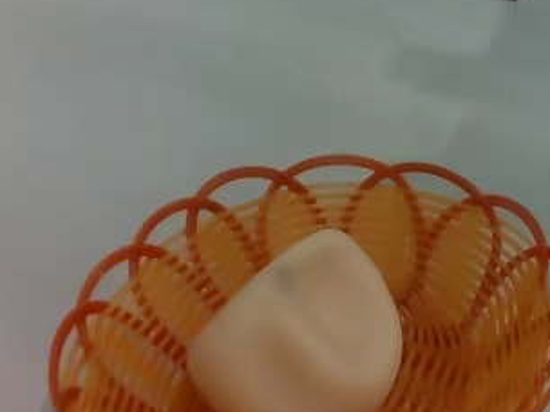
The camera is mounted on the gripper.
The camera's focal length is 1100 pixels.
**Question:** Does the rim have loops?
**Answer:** Yes, the rim is made of overlapping loops.

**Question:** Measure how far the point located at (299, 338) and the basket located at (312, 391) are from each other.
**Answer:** 1.6 centimetres

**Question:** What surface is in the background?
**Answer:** A plain, pale grey surface.

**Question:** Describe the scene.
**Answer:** An orange plastic basket with a looped rim sits on a plain, pale grey surface. Inside it is a smooth, cream-coloured object with rounded edges. The image is slightly blurry, and the basket is cut off by the edge of the view.

